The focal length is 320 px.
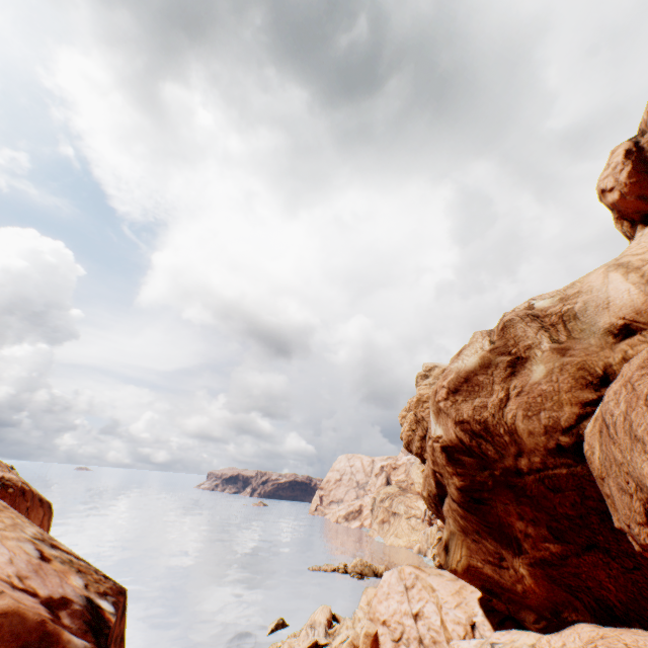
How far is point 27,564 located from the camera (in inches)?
252

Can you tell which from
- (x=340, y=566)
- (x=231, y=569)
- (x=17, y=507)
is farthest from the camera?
(x=340, y=566)

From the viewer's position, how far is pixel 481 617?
2103 cm

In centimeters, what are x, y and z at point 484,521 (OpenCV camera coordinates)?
(858, 1058, 1731)

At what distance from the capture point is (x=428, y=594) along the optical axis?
24.3m

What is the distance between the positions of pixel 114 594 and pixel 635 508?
14370 mm

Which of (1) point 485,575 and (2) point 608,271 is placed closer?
(2) point 608,271

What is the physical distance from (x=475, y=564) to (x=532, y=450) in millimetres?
8644

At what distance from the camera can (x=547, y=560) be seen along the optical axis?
15.5 meters

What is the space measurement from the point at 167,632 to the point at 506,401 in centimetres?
4474

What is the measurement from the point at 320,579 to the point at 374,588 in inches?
1389

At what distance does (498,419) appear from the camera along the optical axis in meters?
16.0

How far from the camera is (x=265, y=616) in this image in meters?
41.9

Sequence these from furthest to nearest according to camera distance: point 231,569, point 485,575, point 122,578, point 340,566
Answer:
point 340,566 → point 231,569 → point 122,578 → point 485,575

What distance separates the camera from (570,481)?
13977mm

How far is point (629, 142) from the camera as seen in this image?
14.2 m

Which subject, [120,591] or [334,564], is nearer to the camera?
[120,591]

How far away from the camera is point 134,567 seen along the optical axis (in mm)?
55469

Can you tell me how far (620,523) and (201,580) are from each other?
201ft

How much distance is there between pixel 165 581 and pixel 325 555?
125 ft

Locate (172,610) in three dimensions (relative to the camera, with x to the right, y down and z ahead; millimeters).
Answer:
(-19257, 36388, 41219)

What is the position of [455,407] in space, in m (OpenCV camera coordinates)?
(7.24, 4.61, 17.89)

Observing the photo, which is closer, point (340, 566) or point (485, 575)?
point (485, 575)
